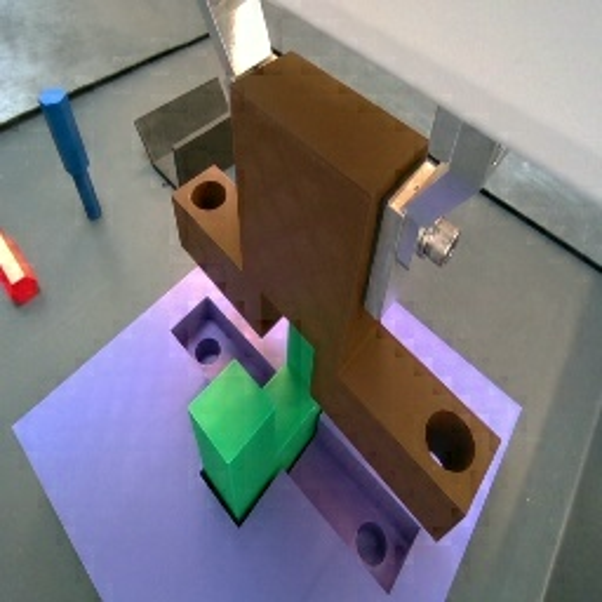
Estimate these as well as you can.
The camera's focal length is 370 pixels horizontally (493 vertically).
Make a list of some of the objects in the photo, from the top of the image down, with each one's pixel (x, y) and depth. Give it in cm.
1. blue peg: [55, 104], 31.0 cm
2. dark gray block: [186, 135], 45.0 cm
3. green block: [299, 353], 21.5 cm
4. green block: [297, 412], 22.3 cm
5. green block: [233, 419], 16.8 cm
6. purple base plate: [114, 452], 21.5 cm

